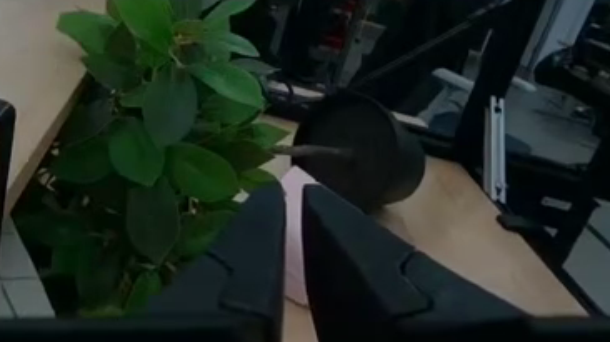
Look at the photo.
**Question:** To grab the plant, do I steer left or right? Use a full sentence.
**Answer:** In this image, the plant sits on the gripper's left.

**Question:** remaining TCP advance to the plant in cm? Use a full sentence.
**Answer:** Only counting the approach direction, the plant is forward of the fingertip plane by 14.9 cm.

